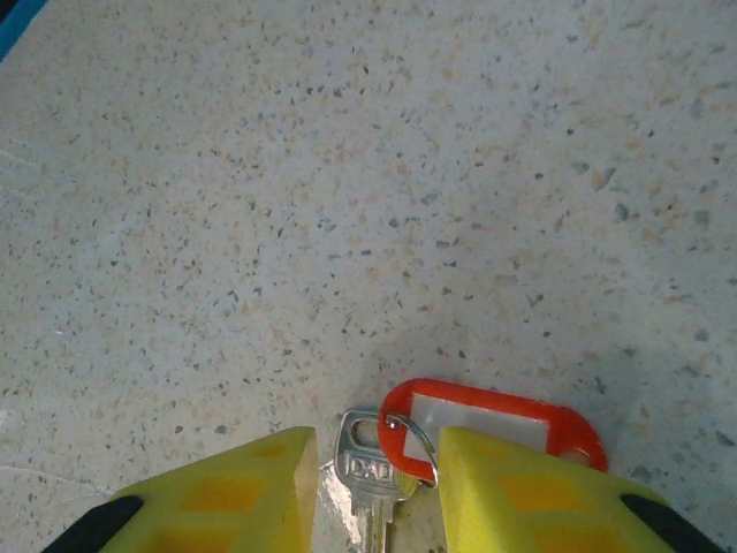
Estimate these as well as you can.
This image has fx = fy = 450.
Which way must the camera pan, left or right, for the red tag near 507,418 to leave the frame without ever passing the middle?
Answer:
Left.
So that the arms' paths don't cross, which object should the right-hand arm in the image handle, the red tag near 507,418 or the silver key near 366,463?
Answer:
The red tag.
